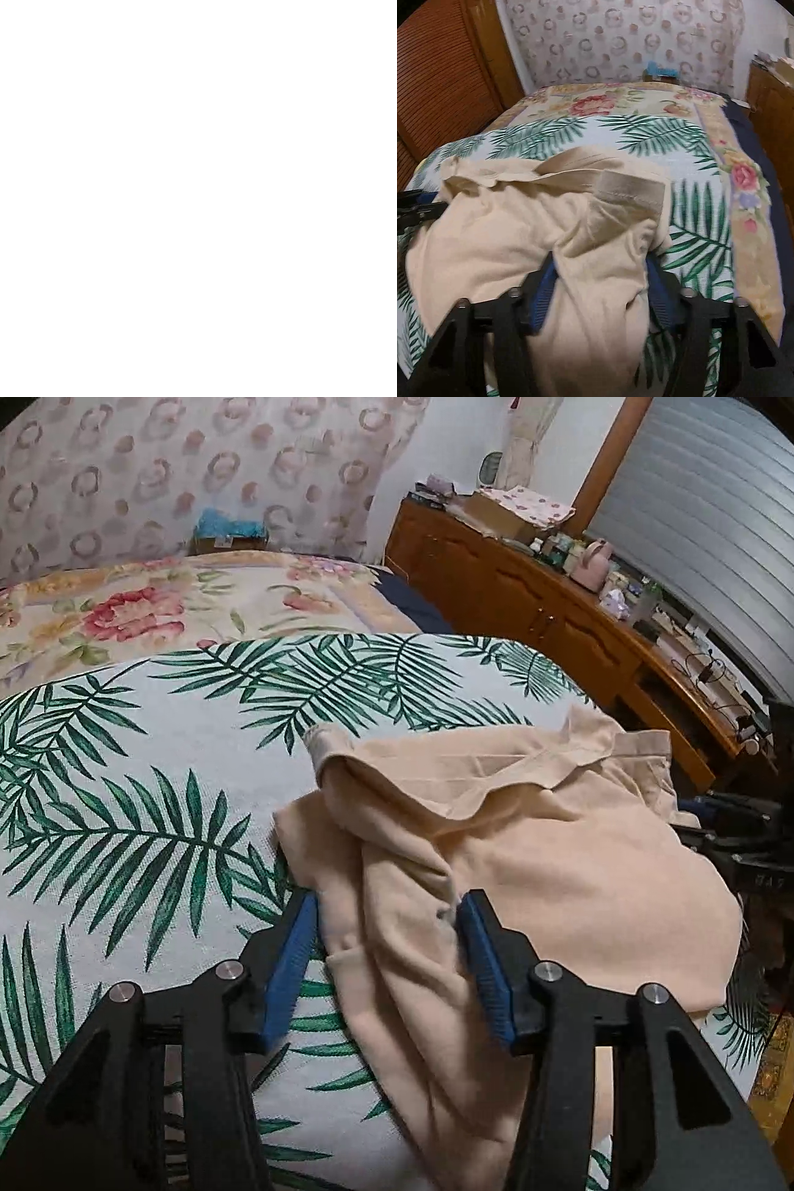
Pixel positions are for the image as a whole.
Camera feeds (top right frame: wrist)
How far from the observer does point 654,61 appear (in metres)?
1.39

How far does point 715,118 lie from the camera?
75.6 cm

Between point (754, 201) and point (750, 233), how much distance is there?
0.13m

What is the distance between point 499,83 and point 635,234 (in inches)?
60.01

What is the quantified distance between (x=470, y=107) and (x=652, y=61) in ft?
5.16

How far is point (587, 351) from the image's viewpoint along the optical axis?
2.97 inches

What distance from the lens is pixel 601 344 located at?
0.254 ft

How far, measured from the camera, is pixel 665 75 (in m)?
1.35

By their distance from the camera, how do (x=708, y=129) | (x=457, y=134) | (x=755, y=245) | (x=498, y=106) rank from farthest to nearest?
(x=498, y=106)
(x=457, y=134)
(x=708, y=129)
(x=755, y=245)

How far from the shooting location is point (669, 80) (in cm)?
131.7

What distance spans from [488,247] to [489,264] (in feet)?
0.05

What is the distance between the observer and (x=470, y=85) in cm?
85.0

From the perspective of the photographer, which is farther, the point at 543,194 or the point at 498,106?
the point at 498,106

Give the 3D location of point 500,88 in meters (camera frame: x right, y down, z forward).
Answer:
(-0.700, -0.812, 1.095)

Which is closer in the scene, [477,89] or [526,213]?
[526,213]

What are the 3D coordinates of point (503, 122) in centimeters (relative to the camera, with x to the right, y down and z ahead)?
(-56.2, -46.9, 99.6)

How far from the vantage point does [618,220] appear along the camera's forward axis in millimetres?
114
